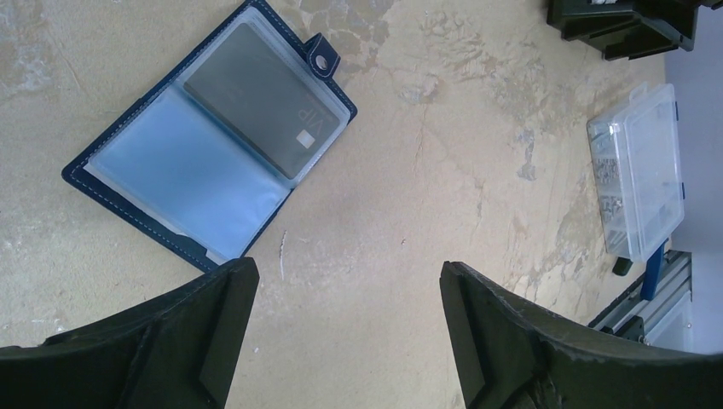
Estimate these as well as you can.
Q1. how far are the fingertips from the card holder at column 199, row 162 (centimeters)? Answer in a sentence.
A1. The card holder is located 12.2 cm from the end effector's fingertips.

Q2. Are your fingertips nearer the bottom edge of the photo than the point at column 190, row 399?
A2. No.

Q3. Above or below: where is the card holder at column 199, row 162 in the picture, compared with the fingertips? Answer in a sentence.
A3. The card holder at column 199, row 162 appears above the fingertips in the picture.

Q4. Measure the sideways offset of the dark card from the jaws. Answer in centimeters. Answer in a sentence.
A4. The left-right offset of the dark card with respect to the end effector is 6.6 cm to the left.

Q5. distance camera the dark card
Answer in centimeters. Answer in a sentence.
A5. The distance between the lens and the dark card is 22.1 cm.

